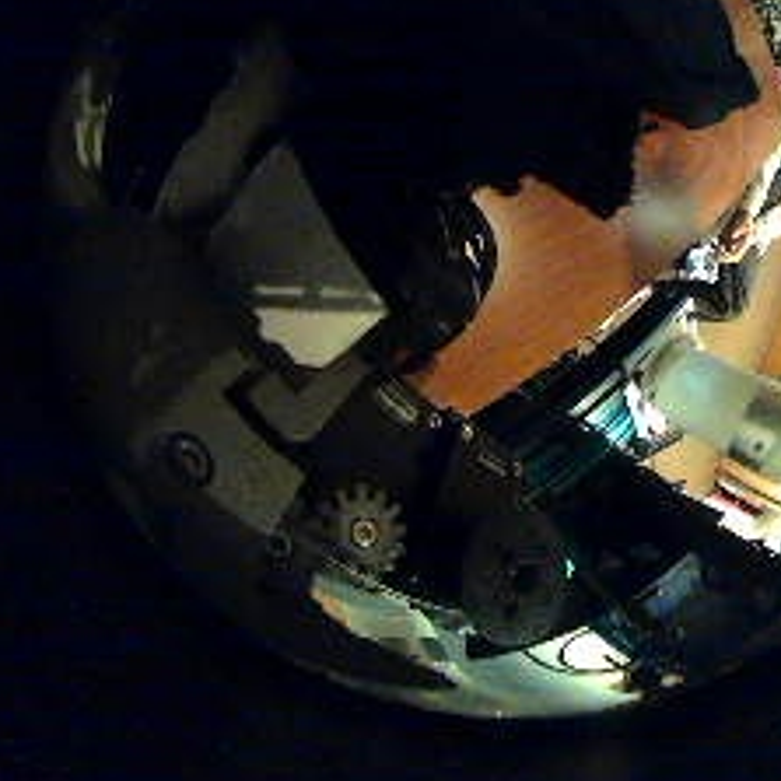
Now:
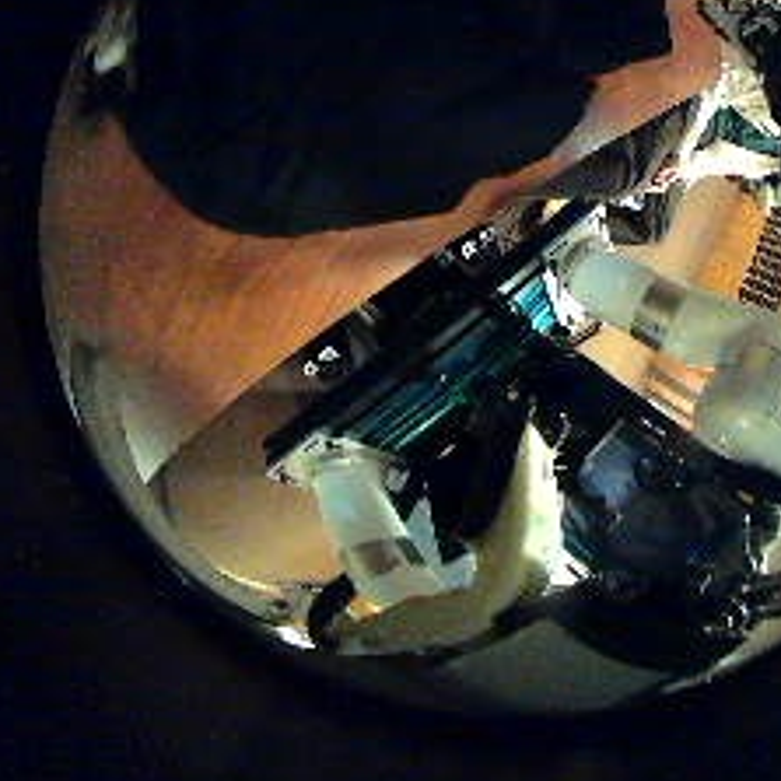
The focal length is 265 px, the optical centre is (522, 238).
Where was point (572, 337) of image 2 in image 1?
[650, 447]
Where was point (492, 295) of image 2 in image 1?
[563, 417]
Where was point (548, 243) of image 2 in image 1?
[630, 353]
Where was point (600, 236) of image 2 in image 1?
[688, 334]
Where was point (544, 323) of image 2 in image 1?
[622, 436]
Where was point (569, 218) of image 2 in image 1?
[651, 317]
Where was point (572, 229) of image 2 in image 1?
[657, 334]
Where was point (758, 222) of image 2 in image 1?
out of view
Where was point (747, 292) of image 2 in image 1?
out of view
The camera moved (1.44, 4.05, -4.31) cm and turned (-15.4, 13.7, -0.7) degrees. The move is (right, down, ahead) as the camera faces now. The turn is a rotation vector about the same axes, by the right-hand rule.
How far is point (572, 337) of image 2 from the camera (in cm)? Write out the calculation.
In image 1: (650, 447)
Lens distortion: too large to triangulate
Estimated depth ≈ 45.3 cm
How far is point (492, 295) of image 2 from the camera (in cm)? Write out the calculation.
In image 1: (563, 417)
Lens distortion: too large to triangulate
Estimated depth ≈ 31.3 cm
